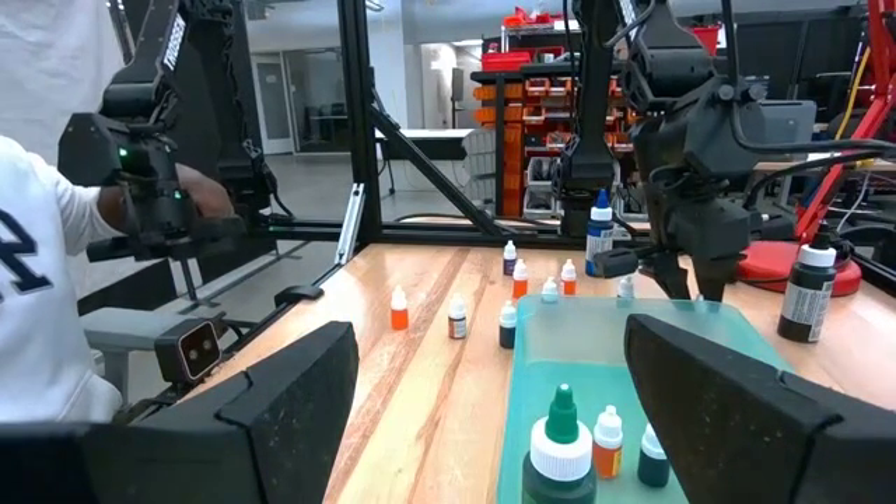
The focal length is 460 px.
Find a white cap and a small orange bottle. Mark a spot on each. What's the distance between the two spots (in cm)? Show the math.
White cap: pixel (608, 429), depth ~ 29.0 cm
Small orange bottle: pixel (399, 300), depth ~ 49.9 cm
Gap in the image plane ~ 16.7 cm
Depth gap = 49.9 - 29.0 = 20.9 cm
Straight-line distance = sqrt(gap in the image plane**2 + depth gap**2) = sqrt(16.7**2 + 20.9**2) = 26.8 cm
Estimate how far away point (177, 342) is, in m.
0.391
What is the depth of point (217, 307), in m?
2.532
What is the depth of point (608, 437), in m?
0.290
